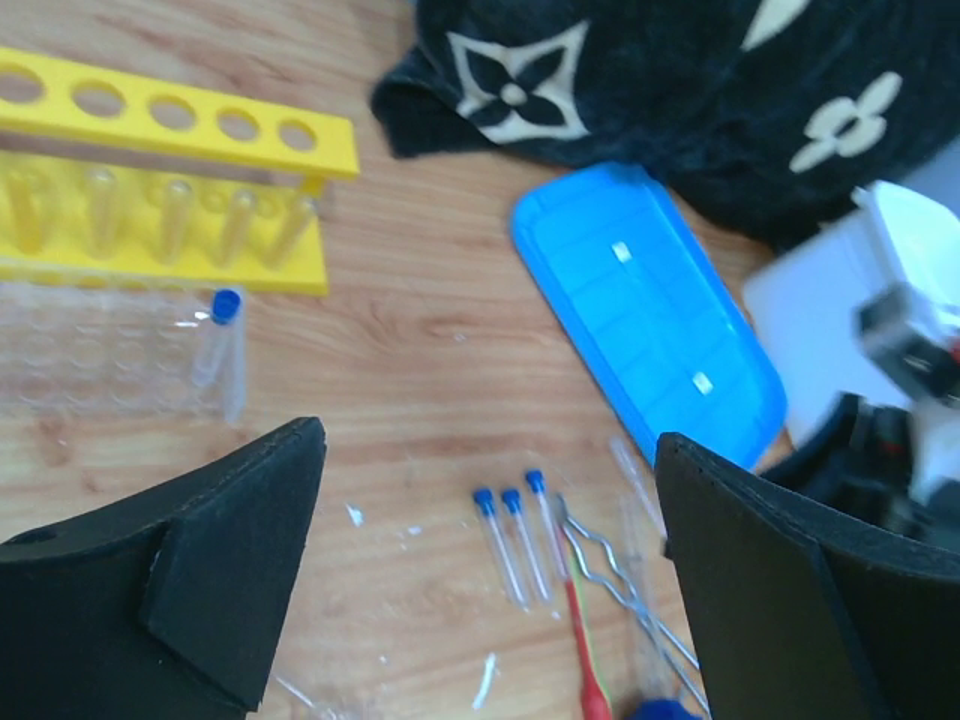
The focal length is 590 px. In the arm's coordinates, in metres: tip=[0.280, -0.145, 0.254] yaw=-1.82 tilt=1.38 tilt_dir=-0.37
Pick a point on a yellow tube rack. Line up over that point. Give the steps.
Yellow tube rack: at (71, 213)
Spot straight below the gripper: (269, 556)
Error right in the image ≈ -0.147 m
Error up in the image ≈ 0.168 m
Image right, in the arm's axes = (cos(yaw), sin(yaw)) = (cos(-1.82), sin(-1.82)) = (-0.247, -0.969)
Image up, in the arm's axes = (-sin(yaw), cos(yaw)) = (0.969, -0.247)
Move = error right * image right + error up * image up = -0.147 * (-0.247, -0.969) + 0.168 * (0.969, -0.247) = (0.199, 0.101) m
Target = tip + move = (0.280, -0.145) + (0.199, 0.101) = (0.479, -0.044) m
Length of the move = sqrt(0.199^2 + 0.101^2) = 0.223 m
Lined up before the move (within 0.02 m)? 0.223 >= 0.02, so no
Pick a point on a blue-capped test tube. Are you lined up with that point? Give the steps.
Blue-capped test tube: at (485, 501)
Spot straight below the gripper: (269, 556)
Error right in the image ≈ 0.139 m
Error up in the image ≈ 0.052 m
Image right, in the arm's axes = (cos(yaw), sin(yaw)) = (cos(-1.82), sin(-1.82)) = (-0.247, -0.969)
Image up, in the arm's axes = (-sin(yaw), cos(yaw)) = (0.969, -0.247)
Move = error right * image right + error up * image up = 0.139 * (-0.247, -0.969) + 0.052 * (0.969, -0.247) = (0.016, -0.148) m
Target = tip + move = (0.280, -0.145) + (0.016, -0.148) = (0.296, -0.293) m
Length of the move = sqrt(0.016^2 + (-0.148)^2) = 0.149 m
Lined up (within 0.02 m)? 0.149 >= 0.02, so no
